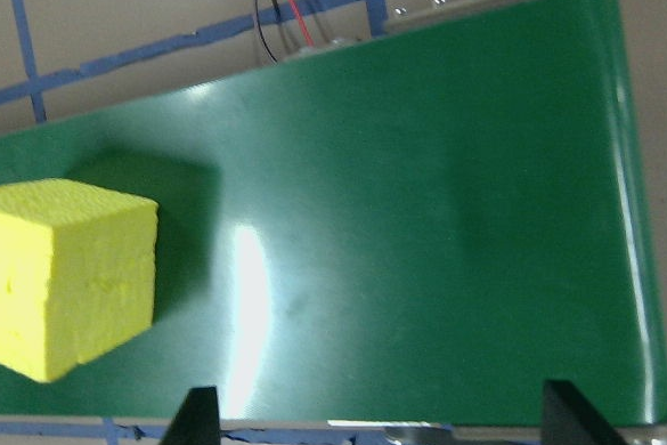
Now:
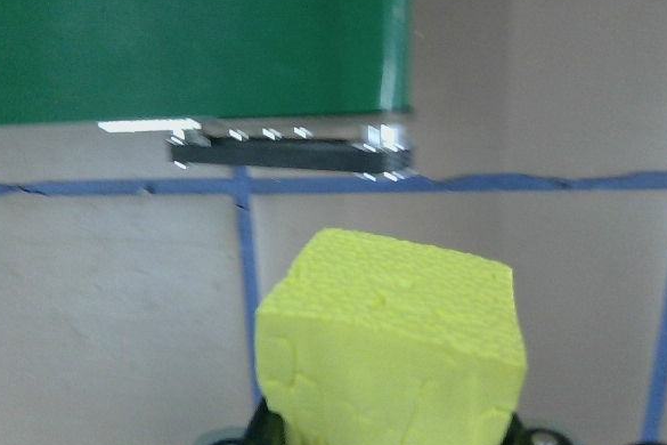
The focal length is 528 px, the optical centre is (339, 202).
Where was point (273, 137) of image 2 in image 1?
hidden
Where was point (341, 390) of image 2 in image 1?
out of view
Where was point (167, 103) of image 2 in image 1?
[400, 407]
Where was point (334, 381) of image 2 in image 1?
out of view
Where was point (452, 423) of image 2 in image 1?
out of view
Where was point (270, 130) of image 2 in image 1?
hidden
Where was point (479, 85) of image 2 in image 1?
out of view
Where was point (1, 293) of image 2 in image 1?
out of view
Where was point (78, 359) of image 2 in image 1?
out of view
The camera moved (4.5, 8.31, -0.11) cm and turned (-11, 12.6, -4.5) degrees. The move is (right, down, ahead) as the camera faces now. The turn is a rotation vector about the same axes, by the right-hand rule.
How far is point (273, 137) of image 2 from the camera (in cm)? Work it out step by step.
In image 1: hidden, so can't triangulate
Depth ≈ 25.9 cm
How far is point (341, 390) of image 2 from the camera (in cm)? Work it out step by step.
In image 1: out of view, so can't triangulate
Depth ≈ 13.3 cm
